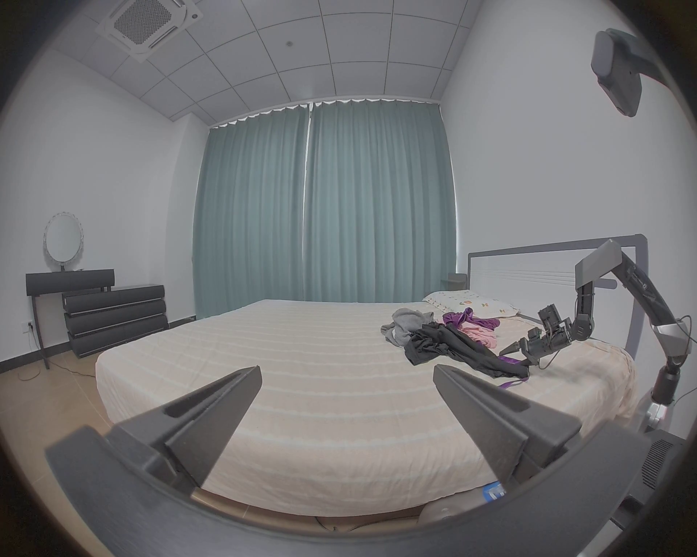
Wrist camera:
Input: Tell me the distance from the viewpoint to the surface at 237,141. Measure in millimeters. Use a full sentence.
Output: From the viewpoint of this photo, the surface at 237,141 is 1988 millimeters away.
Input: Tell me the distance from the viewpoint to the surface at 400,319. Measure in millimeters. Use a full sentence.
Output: From the viewpoint of this photo, the surface at 400,319 is 796 millimeters away.
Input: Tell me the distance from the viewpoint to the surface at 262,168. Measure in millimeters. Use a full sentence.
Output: From the viewpoint of this photo, the surface at 262,168 is 1978 millimeters away.
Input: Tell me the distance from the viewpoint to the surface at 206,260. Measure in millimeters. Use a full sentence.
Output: From the viewpoint of this photo, the surface at 206,260 is 2112 millimeters away.
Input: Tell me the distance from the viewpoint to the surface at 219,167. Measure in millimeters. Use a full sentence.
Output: From the viewpoint of this photo, the surface at 219,167 is 2025 millimeters away.
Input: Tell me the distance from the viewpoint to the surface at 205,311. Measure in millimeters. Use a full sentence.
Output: From the viewpoint of this photo, the surface at 205,311 is 2172 millimeters away.
